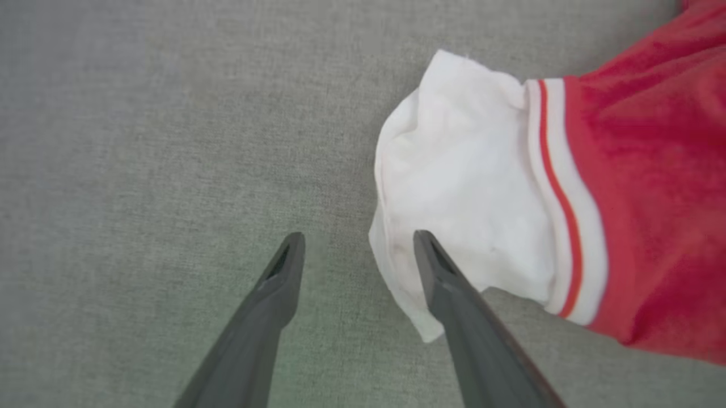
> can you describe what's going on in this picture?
a gripper with two dark fingers is reaching in from the bottom, over a plain flat surface. on the right there's a piece of red and white fabric that looks like part of a garment, with a striped band where the colours meet. one of the fingers is right by the edge of the white part.
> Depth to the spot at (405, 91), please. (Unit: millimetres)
142 mm
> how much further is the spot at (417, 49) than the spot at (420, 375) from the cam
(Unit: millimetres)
32 mm
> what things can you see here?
a red and white piece of fabric with a striped band, and two dark gripper fingers.
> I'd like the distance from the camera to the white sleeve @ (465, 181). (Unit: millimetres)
117 mm
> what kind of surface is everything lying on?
a plain grey-green fabric-like surface
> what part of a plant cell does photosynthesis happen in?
the chloroplasts
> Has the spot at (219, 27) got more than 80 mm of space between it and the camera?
yes
